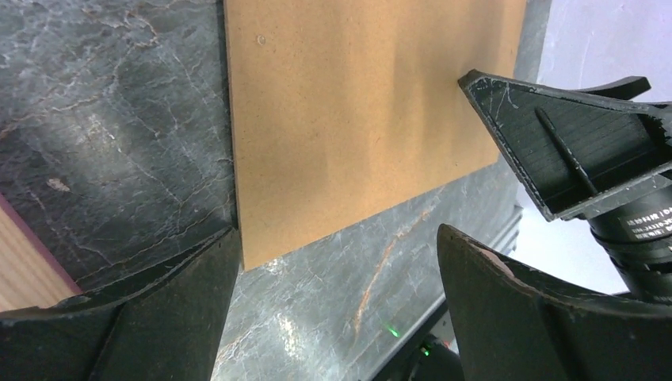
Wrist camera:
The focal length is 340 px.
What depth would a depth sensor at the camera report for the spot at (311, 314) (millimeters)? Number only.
209
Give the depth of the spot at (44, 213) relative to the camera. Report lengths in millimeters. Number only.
101
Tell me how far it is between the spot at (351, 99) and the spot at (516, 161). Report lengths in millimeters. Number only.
91
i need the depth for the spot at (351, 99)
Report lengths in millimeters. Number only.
183
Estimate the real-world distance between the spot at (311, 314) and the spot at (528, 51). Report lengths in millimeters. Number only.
349
